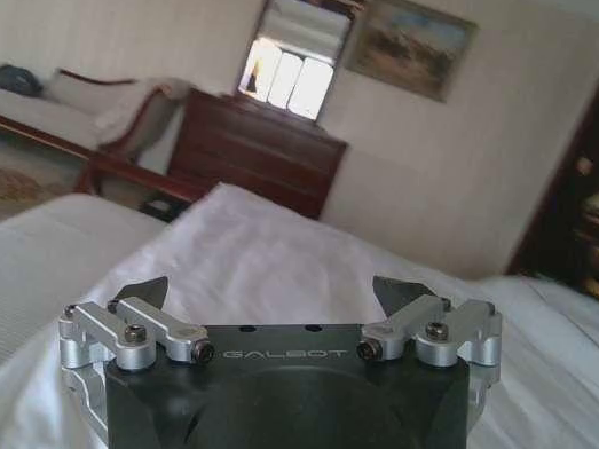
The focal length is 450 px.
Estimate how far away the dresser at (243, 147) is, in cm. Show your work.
Actual span: about 113.2 cm
Opposite edges: (181, 130), (335, 174)
Span in pixels = sqrt((335 - 181)^2 + (174 - 130)^2) = 160 px
Depth = focal length * actual span / span in pixels = 450 * 113.2 / 160 = 318.4 cm
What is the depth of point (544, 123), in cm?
339.9
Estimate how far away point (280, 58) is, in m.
3.491
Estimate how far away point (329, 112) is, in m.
3.549
